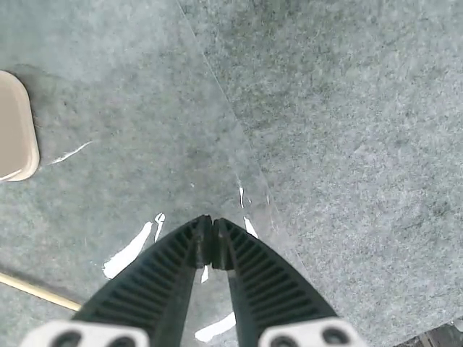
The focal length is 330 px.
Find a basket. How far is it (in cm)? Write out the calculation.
Position in the image: (14, 126)
Opposite edges: (19, 80), (19, 180)
Size in pixels = 180 - 80 = 100 px
True size ≈ 6.8 cm
Depth = focal length * true size / size in pixels = 330 * 6.8 / 100 = 22.4 cm
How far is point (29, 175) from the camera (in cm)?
22.9
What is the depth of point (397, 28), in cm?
21.5
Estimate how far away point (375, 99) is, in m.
0.226
